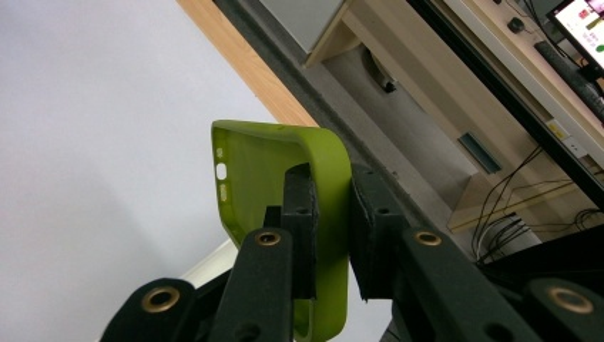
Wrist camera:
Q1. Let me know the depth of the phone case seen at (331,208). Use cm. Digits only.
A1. 9.2

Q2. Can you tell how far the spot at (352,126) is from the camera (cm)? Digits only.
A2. 166.2

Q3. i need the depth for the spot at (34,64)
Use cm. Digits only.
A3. 37.1

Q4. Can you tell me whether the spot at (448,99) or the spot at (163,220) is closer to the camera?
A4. spot at (163,220)

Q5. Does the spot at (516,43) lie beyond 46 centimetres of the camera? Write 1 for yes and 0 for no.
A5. 1

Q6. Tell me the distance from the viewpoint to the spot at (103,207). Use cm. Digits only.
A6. 33.3

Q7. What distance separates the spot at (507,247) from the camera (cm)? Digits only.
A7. 152.7

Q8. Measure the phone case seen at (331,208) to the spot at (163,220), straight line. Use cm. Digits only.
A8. 31.7

